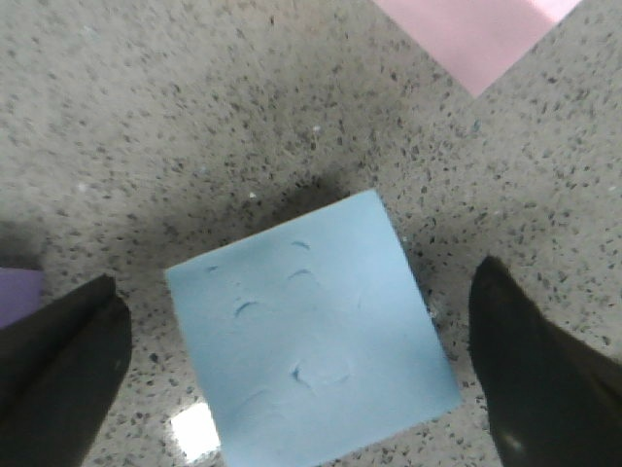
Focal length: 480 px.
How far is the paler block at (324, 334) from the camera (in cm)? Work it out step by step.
Physical size ~ 5.9 cm
Endpoints: (198, 384), (422, 296)
Size in pixels = sqrt((422 - 198)**2 + (384 - 296)**2) = 241 px
Distance from the camera = focal length * physical size / size in pixels = 480 * 5.9 / 241 = 11.8 cm
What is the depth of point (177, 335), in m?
0.177
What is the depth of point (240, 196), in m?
0.182
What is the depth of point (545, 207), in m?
0.181
